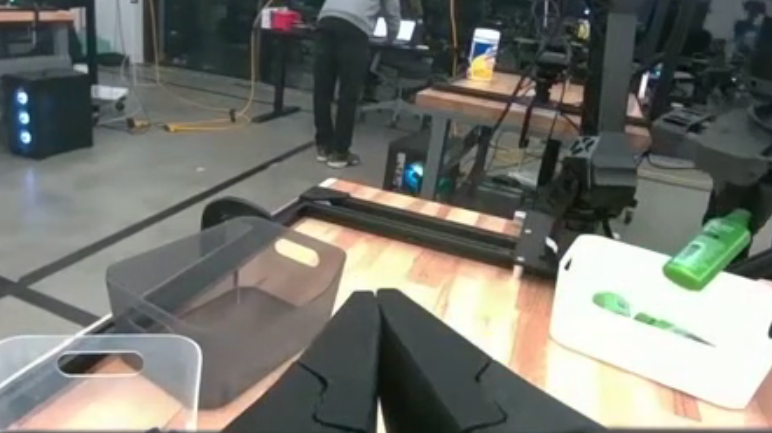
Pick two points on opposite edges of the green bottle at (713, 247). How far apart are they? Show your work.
Actual span ≈ 10.1 cm
Edges: (677, 283), (748, 213)
Span in pixels = √((748 − 677)² + (283 − 213)²) = 100 px
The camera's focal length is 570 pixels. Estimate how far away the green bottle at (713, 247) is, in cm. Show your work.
Depth = focal length × actual span ÷ span in pixels = 570 × 10.1 ÷ 100 = 57.6 cm
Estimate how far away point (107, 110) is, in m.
3.97
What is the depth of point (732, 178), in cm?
47.6
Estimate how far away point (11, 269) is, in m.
2.12
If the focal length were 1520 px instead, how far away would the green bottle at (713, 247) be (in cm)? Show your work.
Depth = focal length × actual span ÷ span in pixels = 1520 × 10.1 ÷ 100 = 153.5 cm
